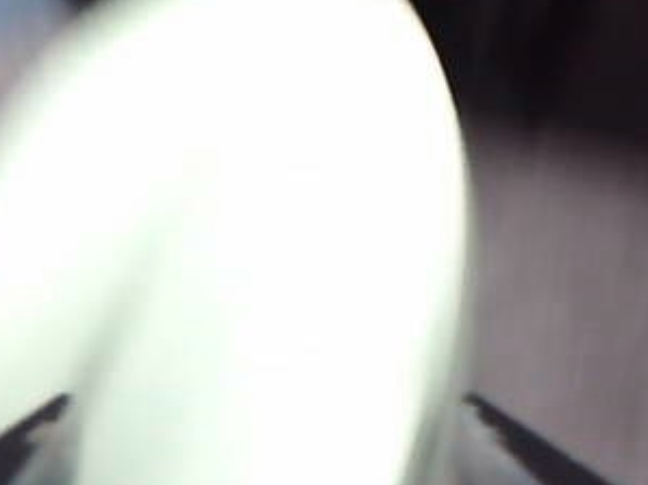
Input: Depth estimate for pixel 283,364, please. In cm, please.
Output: 18.2 centimeters
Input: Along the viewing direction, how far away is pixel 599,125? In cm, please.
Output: 33.4 centimeters
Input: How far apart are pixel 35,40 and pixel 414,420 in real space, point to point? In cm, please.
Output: 41.0 centimeters
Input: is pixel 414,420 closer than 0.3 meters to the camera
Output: yes
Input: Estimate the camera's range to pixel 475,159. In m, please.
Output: 0.367 meters
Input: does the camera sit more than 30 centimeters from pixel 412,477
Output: no
